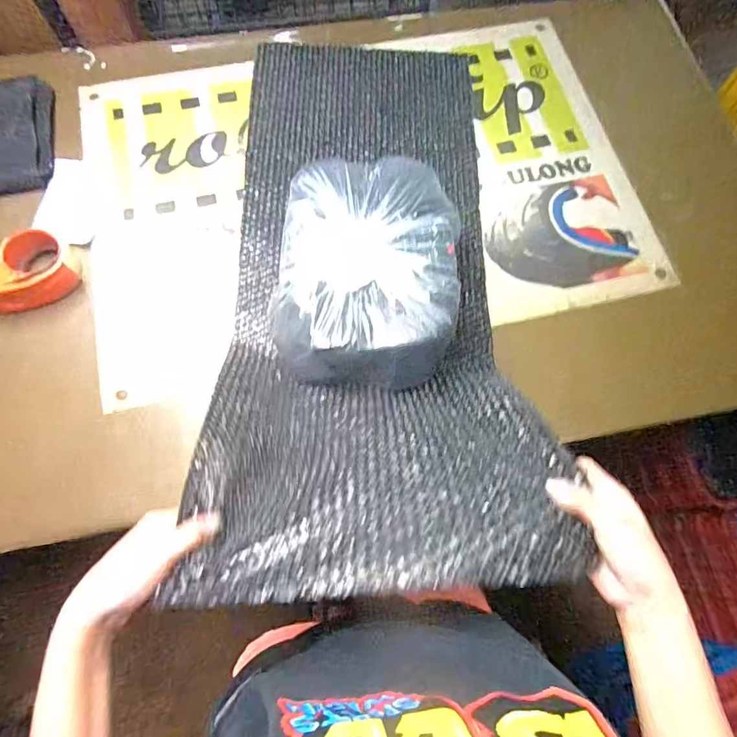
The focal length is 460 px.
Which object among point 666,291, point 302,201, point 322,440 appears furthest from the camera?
point 666,291

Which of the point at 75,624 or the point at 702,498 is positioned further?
the point at 702,498

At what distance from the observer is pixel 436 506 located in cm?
38.6

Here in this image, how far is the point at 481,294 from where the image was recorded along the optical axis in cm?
72.9

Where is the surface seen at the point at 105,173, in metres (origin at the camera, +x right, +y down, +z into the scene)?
(-0.439, -0.326, 0.772)

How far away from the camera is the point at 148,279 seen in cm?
71.4

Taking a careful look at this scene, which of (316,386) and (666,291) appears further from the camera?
(666,291)

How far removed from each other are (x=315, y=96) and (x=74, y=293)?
52.5 cm

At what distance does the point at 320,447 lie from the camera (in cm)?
49.9

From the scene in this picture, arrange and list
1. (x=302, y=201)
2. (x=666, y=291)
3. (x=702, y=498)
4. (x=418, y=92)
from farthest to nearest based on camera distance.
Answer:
(x=702, y=498)
(x=418, y=92)
(x=666, y=291)
(x=302, y=201)

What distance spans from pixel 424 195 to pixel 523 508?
0.405 metres

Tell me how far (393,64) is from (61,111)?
1.934ft

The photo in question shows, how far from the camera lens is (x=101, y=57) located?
85.1 centimetres

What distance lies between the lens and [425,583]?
345mm

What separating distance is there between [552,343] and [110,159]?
0.791 metres

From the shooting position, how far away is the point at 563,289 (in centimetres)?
73.9

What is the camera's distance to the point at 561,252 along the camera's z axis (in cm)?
76.2

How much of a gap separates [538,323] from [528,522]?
427 mm

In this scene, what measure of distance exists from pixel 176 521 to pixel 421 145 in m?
0.708

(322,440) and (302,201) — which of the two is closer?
(322,440)

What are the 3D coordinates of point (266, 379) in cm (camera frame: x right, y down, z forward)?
(-13.6, 1.4, 61.9)

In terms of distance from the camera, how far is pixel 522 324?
0.713 m

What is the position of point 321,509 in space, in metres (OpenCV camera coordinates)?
(-0.041, 0.122, 0.402)
